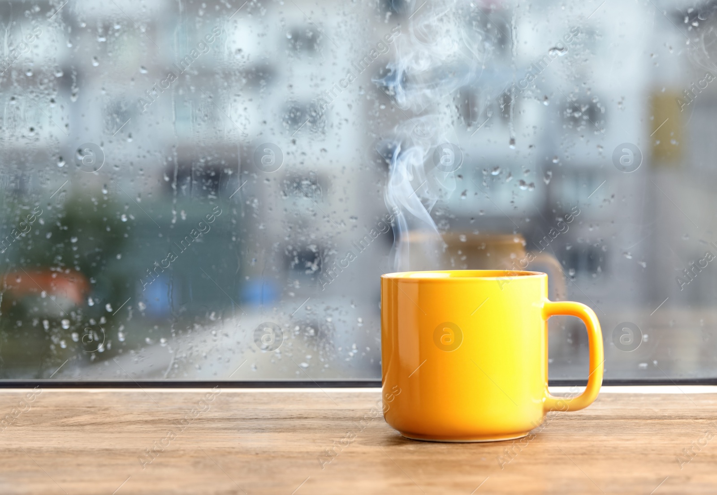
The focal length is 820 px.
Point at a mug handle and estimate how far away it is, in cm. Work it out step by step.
Pixel: (593, 351)
Endpoints: (577, 302), (579, 410)
Span in pixels = sqrt((579 - 577)**2 + (410 - 302)**2) = 108 px
True span ~ 5.6 cm
Depth = focal length * true span / span in pixels = 820 * 5.6 / 108 = 42.5 cm
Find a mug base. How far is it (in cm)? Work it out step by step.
Pixel: (463, 440)
Endpoints: (401, 436), (528, 432)
Span in pixels = sqrt((528 - 401)**2 + (436 - 432)**2) = 127 px
True span ~ 6.4 cm
Depth = focal length * true span / span in pixels = 820 * 6.4 / 127 = 41.3 cm
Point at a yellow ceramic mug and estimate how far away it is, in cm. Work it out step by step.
Pixel: (473, 354)
Endpoints: (383, 350), (602, 358)
Span in pixels = sqrt((602 - 383)**2 + (358 - 350)**2) = 219 px
True span ~ 11.2 cm
Depth = focal length * true span / span in pixels = 820 * 11.2 / 219 = 41.9 cm
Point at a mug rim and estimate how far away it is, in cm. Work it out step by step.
Pixel: (462, 274)
Endpoints: (381, 276), (547, 274)
Span in pixels = sqrt((547 - 381)**2 + (276 - 274)**2) = 166 px
True span ~ 9.6 cm
Depth = focal length * true span / span in pixels = 820 * 9.6 / 166 = 47.4 cm
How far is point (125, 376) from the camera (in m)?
0.598
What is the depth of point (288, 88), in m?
0.604
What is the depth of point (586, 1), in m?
0.595
